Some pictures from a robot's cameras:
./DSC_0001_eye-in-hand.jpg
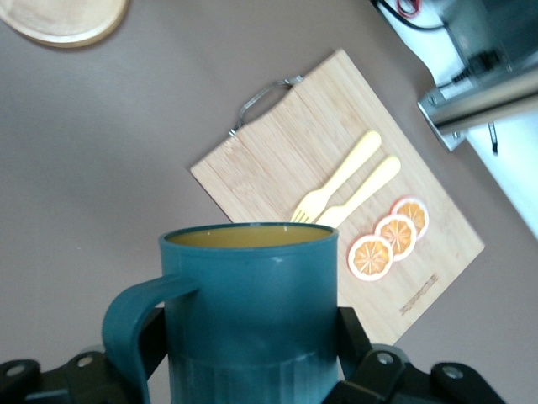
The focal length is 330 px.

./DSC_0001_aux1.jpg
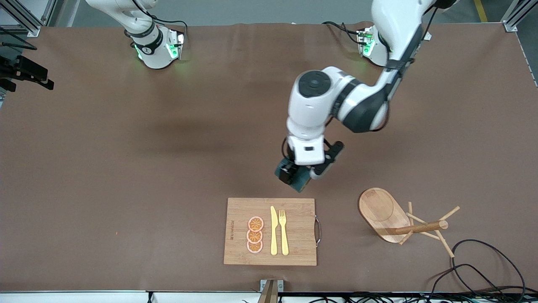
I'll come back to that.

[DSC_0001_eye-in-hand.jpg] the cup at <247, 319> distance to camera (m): 0.112
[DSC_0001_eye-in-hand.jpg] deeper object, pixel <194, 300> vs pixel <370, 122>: pixel <370, 122>
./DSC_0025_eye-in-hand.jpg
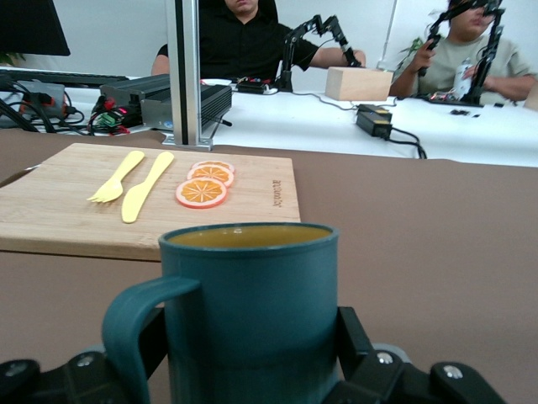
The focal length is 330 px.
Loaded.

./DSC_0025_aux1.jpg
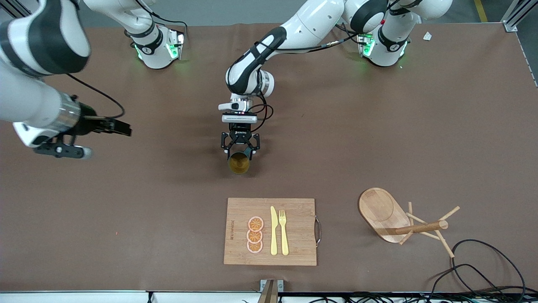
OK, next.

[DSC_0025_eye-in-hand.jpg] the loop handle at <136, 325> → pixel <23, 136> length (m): 0.599
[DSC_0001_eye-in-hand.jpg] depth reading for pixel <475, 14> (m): 0.418
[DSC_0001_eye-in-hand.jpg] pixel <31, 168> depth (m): 0.337
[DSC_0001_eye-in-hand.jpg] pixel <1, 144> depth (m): 0.332
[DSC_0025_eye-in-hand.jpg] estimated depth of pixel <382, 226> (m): 0.374
